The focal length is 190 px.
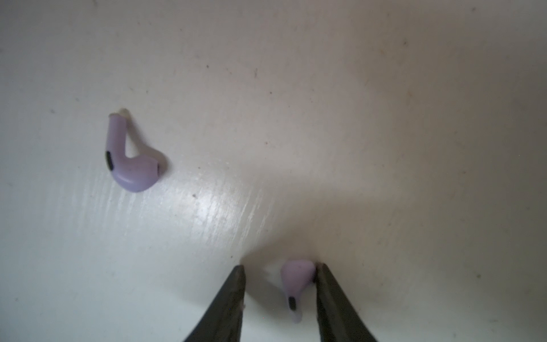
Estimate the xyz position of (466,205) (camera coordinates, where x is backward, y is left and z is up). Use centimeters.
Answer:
(-9.1, -8.9, -1.8)

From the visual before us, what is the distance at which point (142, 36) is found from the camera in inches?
3.12

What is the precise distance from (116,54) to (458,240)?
17.5 centimetres

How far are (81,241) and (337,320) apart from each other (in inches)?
4.69

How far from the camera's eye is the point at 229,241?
0.10m

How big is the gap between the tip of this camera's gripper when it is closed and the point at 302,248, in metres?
0.02

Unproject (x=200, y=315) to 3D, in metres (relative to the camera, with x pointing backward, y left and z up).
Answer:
(-0.101, 0.042, -0.074)

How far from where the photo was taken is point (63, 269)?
0.10m

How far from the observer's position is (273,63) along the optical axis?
8.1 cm

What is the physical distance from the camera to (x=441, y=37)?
0.265 feet

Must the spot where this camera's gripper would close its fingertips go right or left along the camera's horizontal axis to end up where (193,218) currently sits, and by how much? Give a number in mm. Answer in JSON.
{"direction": "left", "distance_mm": 41}

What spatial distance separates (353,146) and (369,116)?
0.54 inches

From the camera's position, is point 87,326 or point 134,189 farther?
point 87,326

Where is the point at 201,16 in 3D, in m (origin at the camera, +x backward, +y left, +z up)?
(-0.078, 0.032, 0.057)

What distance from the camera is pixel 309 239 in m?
0.10

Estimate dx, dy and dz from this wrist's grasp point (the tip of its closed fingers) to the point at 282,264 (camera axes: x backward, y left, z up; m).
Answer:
(-0.003, -0.002, 0.004)

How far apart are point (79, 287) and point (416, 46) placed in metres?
0.19

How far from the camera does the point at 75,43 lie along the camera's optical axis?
0.08 m

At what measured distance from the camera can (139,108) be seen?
0.08 meters

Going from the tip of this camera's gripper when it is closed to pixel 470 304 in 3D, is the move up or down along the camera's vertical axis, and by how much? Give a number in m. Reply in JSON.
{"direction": "down", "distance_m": 0.017}

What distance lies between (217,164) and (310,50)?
0.06 meters

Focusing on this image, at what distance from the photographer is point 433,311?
0.10 metres

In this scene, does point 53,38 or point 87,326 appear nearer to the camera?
point 53,38

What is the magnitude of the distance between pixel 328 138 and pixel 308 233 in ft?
0.14
